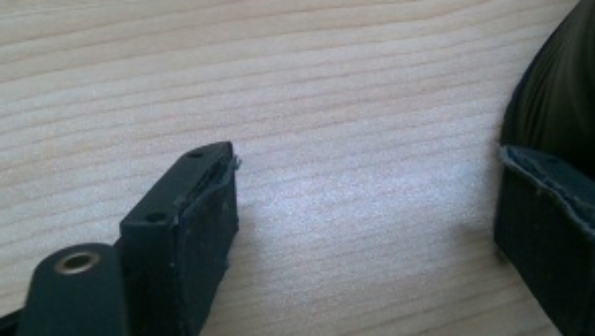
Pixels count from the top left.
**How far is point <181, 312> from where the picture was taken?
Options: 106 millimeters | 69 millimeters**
69 millimeters

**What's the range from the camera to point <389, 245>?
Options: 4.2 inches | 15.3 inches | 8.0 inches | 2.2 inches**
4.2 inches

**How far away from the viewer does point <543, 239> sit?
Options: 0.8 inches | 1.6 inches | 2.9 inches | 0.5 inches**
2.9 inches

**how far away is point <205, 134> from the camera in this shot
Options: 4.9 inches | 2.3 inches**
4.9 inches

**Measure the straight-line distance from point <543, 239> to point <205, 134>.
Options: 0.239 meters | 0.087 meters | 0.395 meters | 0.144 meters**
0.087 meters

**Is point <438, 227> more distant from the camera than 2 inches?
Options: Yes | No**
Yes

